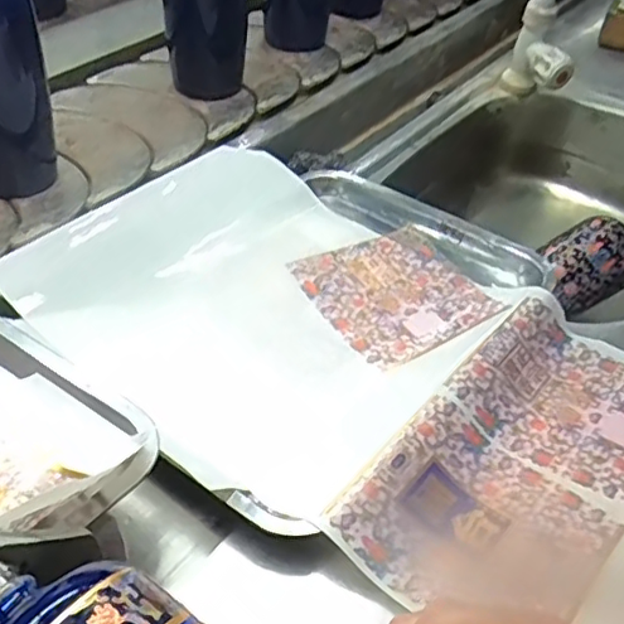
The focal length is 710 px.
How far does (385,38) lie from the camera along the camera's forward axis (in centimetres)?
95.2

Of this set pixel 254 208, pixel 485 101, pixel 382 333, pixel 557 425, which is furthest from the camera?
pixel 485 101

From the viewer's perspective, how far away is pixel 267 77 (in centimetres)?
84.1

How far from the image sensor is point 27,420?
40.4 cm

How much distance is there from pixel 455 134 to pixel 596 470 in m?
0.585

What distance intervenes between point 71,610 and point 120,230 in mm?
412

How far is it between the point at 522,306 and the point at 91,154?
0.420m

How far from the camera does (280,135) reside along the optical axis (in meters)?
0.728

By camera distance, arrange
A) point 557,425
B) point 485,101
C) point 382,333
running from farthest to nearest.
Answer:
point 485,101 > point 382,333 > point 557,425

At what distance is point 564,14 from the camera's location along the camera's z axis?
124.5 cm

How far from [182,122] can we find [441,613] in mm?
614

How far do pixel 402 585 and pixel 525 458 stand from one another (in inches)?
5.23

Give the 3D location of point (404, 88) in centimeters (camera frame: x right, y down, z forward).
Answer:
(11.4, -27.3, 92.8)

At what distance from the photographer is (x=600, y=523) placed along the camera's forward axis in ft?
1.381

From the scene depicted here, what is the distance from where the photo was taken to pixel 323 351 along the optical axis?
0.535 m

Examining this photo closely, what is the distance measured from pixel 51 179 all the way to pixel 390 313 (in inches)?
12.94

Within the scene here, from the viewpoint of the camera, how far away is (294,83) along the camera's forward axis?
83.1cm

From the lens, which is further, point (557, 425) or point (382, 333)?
point (382, 333)

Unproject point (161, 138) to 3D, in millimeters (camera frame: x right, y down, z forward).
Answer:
(-147, -168, 724)

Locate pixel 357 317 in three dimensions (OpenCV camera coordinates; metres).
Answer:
(0.036, 0.005, 0.564)

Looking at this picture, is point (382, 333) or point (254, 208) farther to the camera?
point (254, 208)

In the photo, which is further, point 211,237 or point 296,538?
point 211,237

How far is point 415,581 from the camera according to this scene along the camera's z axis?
386mm
